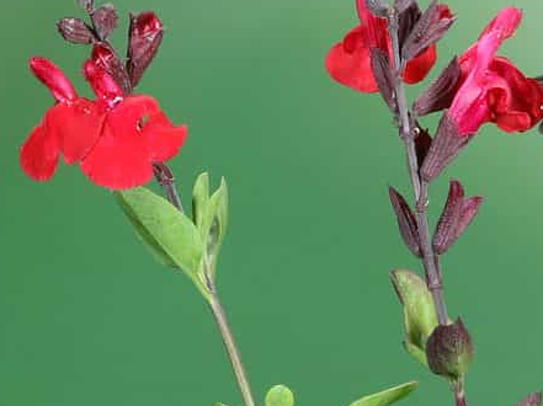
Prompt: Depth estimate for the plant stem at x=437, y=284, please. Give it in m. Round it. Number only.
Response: 0.34

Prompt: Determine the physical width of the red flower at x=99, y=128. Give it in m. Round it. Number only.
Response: 0.02

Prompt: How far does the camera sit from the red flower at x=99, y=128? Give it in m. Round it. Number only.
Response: 0.34

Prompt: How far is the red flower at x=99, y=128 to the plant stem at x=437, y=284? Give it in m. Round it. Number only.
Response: 0.06

